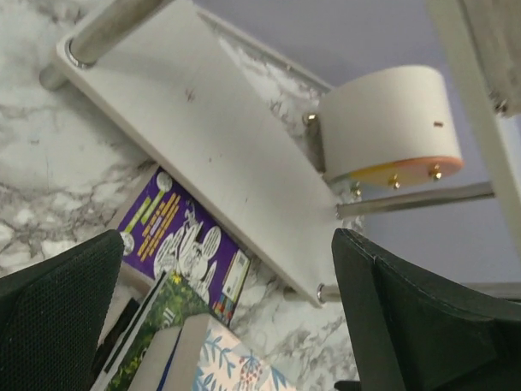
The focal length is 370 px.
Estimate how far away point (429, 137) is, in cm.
60.1
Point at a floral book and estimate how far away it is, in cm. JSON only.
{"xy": [215, 363], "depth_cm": 24.0}
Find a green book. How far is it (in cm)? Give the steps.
Pixel: (174, 303)
Endpoints: (103, 371), (192, 288)
Size in the image = √((192 - 103)² + (371 - 288)²) = 122 px
True size ≈ 8.9 cm
Distance from the camera = focal length × true size / size in the image = 370 × 8.9 / 122 = 27.0 cm
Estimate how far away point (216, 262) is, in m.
0.477
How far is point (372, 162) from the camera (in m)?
0.623
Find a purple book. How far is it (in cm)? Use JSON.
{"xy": [176, 240], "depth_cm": 43.2}
